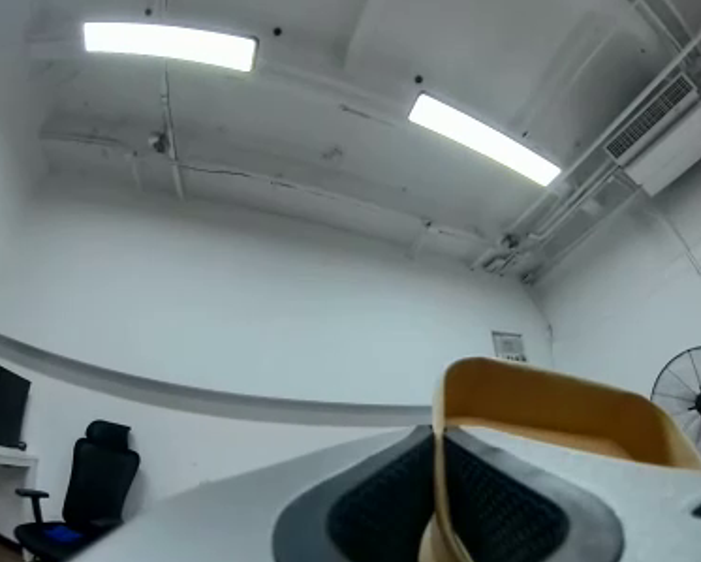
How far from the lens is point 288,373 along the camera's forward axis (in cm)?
202.0

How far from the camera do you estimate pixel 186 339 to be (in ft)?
6.490

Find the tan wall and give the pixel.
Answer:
[564, 406]

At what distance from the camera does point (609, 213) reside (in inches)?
82.66

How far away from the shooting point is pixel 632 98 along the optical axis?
139.3 cm

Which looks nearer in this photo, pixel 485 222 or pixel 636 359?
pixel 636 359

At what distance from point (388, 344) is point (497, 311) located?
4.537 feet

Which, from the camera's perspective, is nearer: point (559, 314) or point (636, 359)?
point (636, 359)

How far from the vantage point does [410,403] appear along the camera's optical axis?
6.819 ft

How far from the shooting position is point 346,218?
2718 millimetres

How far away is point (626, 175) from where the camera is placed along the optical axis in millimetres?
1763

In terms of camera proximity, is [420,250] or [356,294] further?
[420,250]

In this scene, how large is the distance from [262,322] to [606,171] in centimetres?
325.5

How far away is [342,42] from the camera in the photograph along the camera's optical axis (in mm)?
1696

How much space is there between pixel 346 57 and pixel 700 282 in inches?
130.37

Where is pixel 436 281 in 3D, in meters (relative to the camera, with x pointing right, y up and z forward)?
(0.873, 0.004, 2.788)

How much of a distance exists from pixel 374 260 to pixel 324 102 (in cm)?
143.4

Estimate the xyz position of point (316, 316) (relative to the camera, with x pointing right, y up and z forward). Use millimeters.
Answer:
(-272, -282, 2300)
